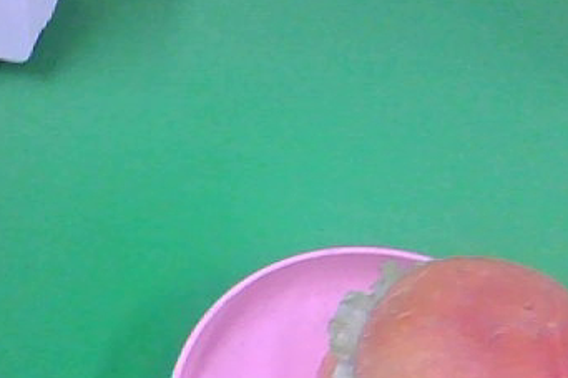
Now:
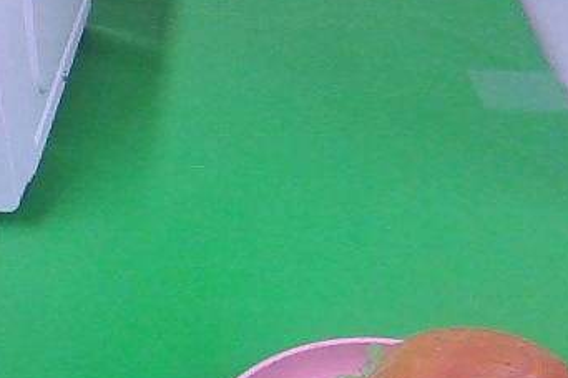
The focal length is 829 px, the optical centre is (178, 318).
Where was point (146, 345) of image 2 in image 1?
[152, 229]
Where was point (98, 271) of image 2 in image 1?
[108, 139]
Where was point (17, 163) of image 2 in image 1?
[29, 9]
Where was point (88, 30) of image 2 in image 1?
out of view
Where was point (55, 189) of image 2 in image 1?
[69, 39]
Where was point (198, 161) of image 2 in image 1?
[227, 21]
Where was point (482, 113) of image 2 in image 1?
out of view
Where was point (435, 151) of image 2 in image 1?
[487, 36]
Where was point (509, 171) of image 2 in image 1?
[562, 67]
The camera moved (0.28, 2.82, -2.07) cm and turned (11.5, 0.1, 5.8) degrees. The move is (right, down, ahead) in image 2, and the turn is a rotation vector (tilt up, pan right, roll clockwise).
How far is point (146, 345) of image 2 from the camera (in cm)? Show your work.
Match in image 1: (152, 229)
Lens distortion: small
With the camera's turn undone = (152, 229) rotated by (-11.5, -0.1, -5.8) degrees = (150, 399)
Disparity in y = 399 - 345 = 54 px
Pixels from centre = 399 - 318 = 81 px
Depth = (focal length * move down - pixels from centre * move ahead) / disparity = (829 * 2.82 - 81 * (-2.07)) / 54 = (2337.78 - (-167.67)) / 54 = 2505.45 / 54 = 46.4 cm
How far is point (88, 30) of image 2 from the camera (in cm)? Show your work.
Match in image 1: out of view, so can't triangulate
Estimated depth ≈ 69.9 cm
